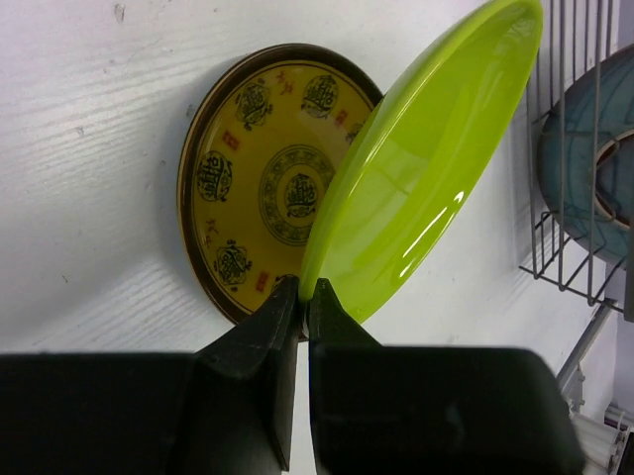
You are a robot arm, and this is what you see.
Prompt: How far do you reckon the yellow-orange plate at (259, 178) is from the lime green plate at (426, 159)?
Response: I'd say 88 mm.

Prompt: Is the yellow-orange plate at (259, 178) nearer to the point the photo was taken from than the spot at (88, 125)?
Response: no

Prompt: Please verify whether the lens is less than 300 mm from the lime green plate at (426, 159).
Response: yes

